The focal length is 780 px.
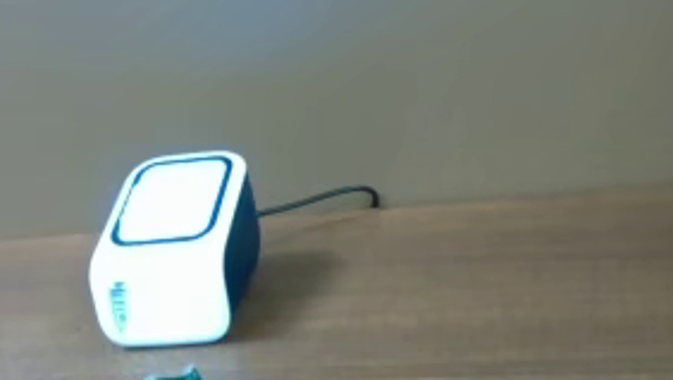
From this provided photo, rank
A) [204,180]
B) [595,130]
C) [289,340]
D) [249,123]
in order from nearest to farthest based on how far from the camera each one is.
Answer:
[289,340], [204,180], [595,130], [249,123]

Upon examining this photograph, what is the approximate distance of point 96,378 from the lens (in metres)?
0.484

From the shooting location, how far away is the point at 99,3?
2.036 feet

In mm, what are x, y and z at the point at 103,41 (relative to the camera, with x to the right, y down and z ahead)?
(-180, -115, 633)

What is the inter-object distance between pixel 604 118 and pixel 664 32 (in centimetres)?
7.5

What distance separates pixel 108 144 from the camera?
2.201 feet

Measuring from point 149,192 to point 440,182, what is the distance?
22.8cm

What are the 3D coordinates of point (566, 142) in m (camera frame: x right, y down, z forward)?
(0.180, -0.037, 0.591)

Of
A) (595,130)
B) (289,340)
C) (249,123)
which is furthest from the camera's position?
(249,123)

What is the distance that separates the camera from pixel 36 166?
69.3cm

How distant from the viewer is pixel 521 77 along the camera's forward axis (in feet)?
1.896

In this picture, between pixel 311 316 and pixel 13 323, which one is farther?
pixel 13 323

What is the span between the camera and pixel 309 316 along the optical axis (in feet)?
1.660

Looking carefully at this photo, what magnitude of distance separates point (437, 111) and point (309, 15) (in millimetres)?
121

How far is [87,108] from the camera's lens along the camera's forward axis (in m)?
0.661

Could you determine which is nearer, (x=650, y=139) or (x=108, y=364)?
(x=108, y=364)

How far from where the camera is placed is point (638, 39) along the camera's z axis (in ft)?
1.802

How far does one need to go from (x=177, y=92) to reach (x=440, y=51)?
0.213 meters

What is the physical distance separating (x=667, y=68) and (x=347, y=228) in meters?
0.271

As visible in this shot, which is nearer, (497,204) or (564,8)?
(564,8)

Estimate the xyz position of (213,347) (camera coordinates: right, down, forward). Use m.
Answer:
(-0.076, 0.100, 0.493)

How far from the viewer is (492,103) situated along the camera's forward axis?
23.23 inches

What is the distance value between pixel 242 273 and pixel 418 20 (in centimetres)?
22.5
